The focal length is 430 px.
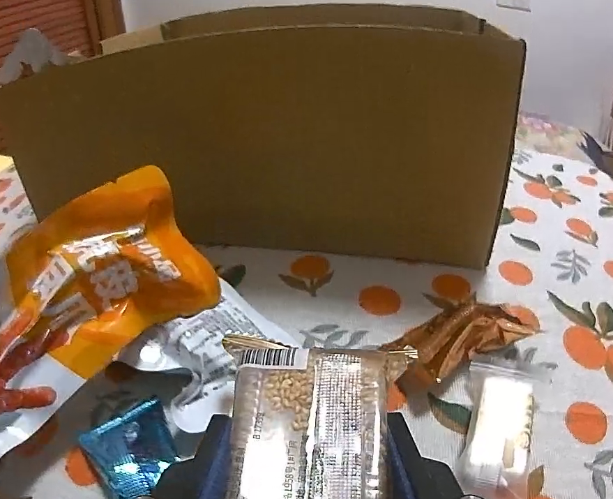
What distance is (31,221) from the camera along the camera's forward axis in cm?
30.8

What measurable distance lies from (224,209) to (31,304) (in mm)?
122

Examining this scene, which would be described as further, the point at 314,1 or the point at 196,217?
the point at 314,1

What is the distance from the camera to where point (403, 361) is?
12.9 centimetres

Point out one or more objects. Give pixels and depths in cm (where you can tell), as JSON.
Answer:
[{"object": "bronze wrapper", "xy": [463, 334], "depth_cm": 15.7}, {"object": "pouch", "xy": [107, 285], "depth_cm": 14.5}, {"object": "small clear packet", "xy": [501, 425]}, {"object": "clear grain-bar pack", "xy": [309, 481]}, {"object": "blue wrapper", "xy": [132, 446], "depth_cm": 12.8}, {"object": "open cardboard box", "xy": [275, 146], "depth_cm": 20.2}]

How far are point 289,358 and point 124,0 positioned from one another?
2.47 metres

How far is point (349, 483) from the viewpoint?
3.48 inches

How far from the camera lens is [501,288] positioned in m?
0.20

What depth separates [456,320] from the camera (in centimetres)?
16.1

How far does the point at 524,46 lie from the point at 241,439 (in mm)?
176

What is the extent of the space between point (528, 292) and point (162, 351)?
17.8cm

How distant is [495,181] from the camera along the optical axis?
0.19 metres

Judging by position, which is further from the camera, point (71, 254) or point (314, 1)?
point (314, 1)

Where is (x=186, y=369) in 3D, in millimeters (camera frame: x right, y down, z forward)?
(-45, 44, 153)

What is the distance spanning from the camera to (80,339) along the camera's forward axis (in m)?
0.14

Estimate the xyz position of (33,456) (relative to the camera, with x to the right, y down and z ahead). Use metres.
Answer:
(-0.115, 0.081, 0.137)

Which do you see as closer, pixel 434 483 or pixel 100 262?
pixel 434 483

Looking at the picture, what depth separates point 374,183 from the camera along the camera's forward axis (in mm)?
203
